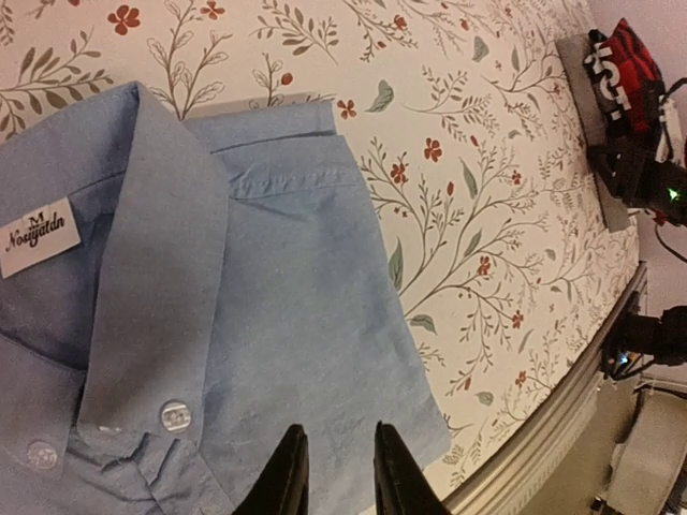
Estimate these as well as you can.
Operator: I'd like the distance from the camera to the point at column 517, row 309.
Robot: Maybe 0.290 meters.
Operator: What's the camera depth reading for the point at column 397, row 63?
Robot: I'd estimate 0.214 meters.
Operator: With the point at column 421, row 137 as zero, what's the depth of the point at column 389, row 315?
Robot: That's about -0.047 meters.
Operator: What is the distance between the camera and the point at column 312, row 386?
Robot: Roughly 0.158 meters from the viewpoint.
